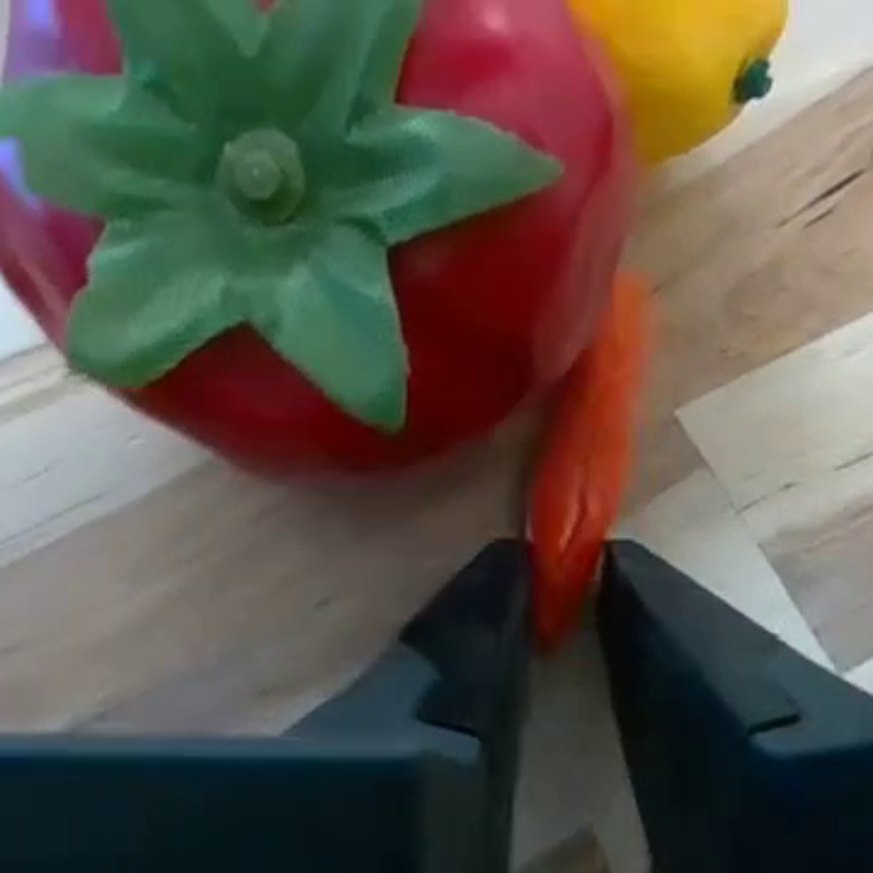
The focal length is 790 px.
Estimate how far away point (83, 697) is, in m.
0.101
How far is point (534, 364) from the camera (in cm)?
8.0
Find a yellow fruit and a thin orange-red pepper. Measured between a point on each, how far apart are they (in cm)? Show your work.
Yellow fruit: pixel (682, 59), depth ≈ 9.9 cm
Thin orange-red pepper: pixel (585, 449), depth ≈ 10.7 cm
Offset in the image plane ≈ 5.1 cm
Depth offset = 10.7 - 9.9 = 0.8 cm
Total distance = sqrt(offset in the image plane^2 + depth offset^2) = sqrt(5.1^2 + 0.8^2) = 5.2 cm
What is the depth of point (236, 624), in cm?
10.4
